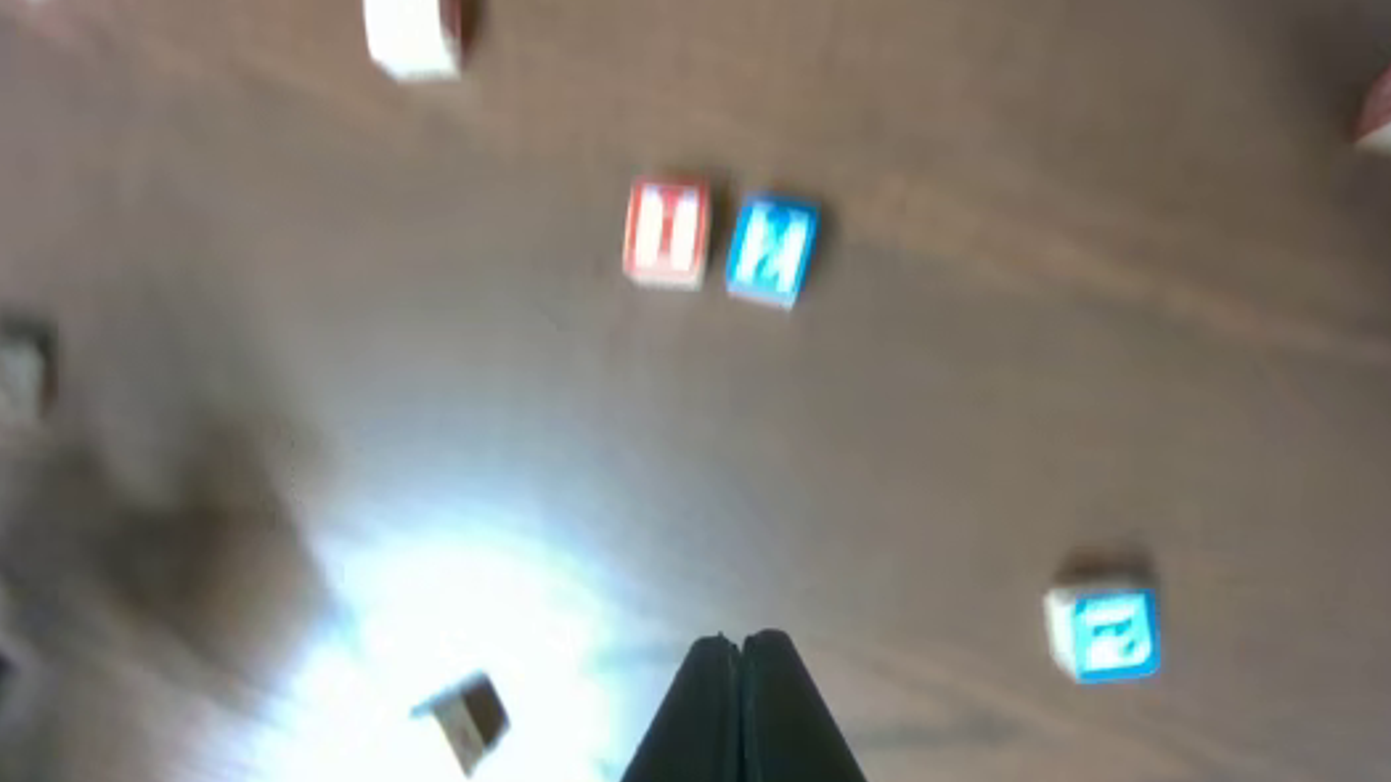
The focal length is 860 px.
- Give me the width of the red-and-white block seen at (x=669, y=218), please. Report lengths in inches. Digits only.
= 1.3
